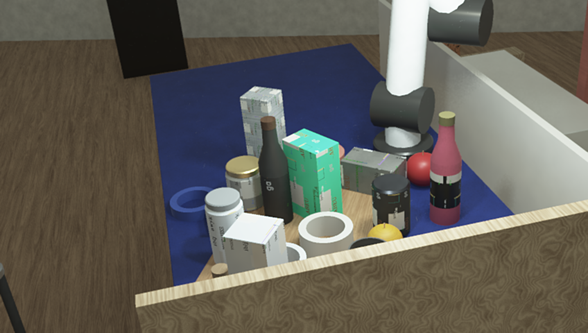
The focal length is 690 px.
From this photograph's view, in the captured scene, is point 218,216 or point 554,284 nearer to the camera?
point 554,284

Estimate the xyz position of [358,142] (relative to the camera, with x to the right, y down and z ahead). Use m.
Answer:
(0.160, -0.060, 1.720)

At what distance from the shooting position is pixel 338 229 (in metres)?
1.36

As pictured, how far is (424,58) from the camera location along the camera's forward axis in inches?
60.70

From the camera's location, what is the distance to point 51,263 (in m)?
2.65

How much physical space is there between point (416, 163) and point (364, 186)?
0.12 meters

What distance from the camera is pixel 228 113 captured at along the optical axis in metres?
1.94

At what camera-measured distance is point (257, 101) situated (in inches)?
59.02

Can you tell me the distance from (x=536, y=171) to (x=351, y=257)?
2.935 ft

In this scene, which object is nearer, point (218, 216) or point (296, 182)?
point (218, 216)

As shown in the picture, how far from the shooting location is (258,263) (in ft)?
3.45

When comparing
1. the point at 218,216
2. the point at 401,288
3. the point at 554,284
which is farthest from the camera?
the point at 218,216

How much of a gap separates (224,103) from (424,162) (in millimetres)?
742

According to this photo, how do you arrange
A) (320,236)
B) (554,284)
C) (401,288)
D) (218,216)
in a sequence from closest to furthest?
(401,288), (554,284), (218,216), (320,236)

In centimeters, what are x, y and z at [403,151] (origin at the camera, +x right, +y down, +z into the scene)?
(25.3, -3.4, 158.6)

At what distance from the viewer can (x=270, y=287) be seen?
0.71 m

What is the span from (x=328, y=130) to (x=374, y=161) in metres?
0.34

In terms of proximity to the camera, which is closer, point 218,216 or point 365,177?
point 218,216

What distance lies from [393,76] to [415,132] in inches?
5.37

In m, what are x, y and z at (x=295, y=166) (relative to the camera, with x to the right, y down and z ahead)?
(0.004, -0.001, 1.387)

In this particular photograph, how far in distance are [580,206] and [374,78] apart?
4.383 ft

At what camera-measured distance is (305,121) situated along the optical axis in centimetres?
185.5

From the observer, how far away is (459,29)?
4.878 ft
